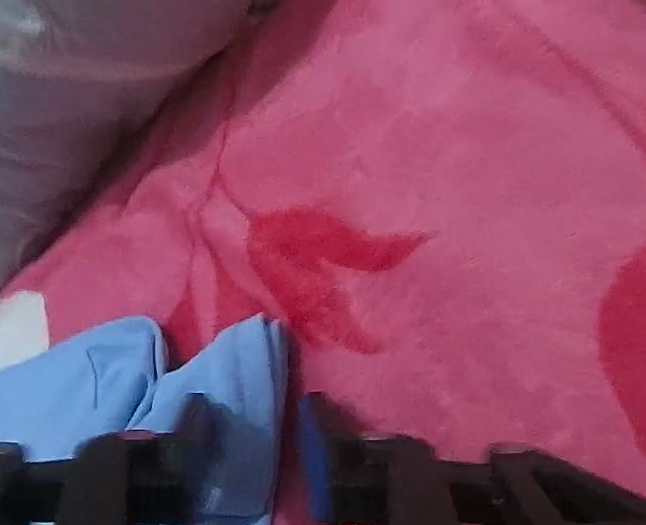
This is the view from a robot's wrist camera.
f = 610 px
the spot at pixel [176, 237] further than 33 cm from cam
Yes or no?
No.
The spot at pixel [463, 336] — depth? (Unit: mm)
Somewhere near 161 mm.
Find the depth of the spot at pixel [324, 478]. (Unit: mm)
Looks like 95 mm.
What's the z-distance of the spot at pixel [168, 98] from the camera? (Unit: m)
It's 0.318 m away.
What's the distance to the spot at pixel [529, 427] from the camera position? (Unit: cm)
13.7 cm, roughly.
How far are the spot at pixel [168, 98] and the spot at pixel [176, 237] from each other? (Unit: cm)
Straight line: 10.3 cm.
